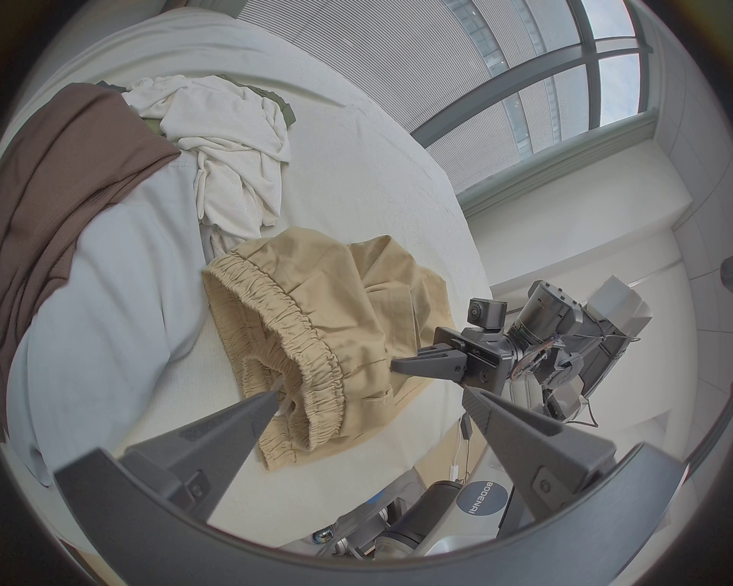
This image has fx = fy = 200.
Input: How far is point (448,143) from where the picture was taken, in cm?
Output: 119.6 centimetres
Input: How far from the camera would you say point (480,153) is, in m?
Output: 1.264 metres
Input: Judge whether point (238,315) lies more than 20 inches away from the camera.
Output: nope
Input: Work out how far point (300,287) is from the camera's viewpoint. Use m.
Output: 0.150 metres
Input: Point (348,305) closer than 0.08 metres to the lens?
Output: nope
